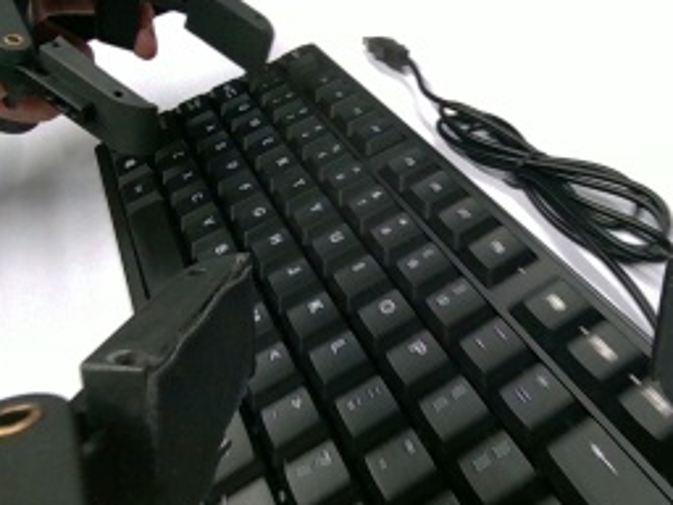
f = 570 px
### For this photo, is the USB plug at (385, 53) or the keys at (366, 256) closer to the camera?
the keys

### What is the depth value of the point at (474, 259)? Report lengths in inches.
7.0 in

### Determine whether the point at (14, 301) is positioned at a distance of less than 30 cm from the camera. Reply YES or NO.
YES

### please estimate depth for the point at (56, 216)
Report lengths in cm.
29.5 cm

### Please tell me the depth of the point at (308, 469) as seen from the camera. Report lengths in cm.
14.8 cm

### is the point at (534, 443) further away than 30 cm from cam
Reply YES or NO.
NO

